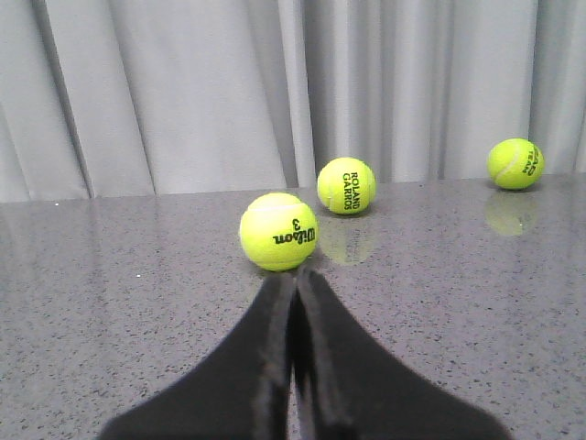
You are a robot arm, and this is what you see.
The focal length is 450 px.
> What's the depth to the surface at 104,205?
633 millimeters.
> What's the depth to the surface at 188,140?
646 millimeters.
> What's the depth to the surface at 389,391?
66 millimeters.
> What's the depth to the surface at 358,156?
668 millimeters.
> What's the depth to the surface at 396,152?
662 millimeters.
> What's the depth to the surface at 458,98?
653 millimeters.
